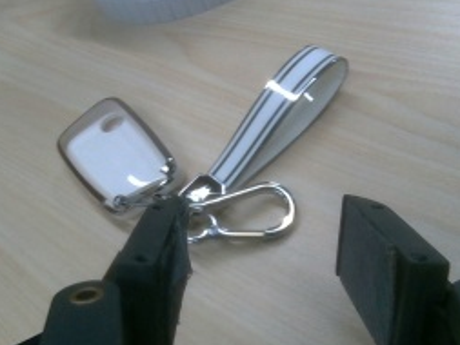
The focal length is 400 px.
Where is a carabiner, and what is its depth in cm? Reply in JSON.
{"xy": [200, 207], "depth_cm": 15.3}
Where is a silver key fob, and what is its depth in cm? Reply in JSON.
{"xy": [120, 160], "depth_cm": 17.2}
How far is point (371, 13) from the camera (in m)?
0.194
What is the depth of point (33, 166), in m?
0.210
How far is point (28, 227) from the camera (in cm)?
18.8
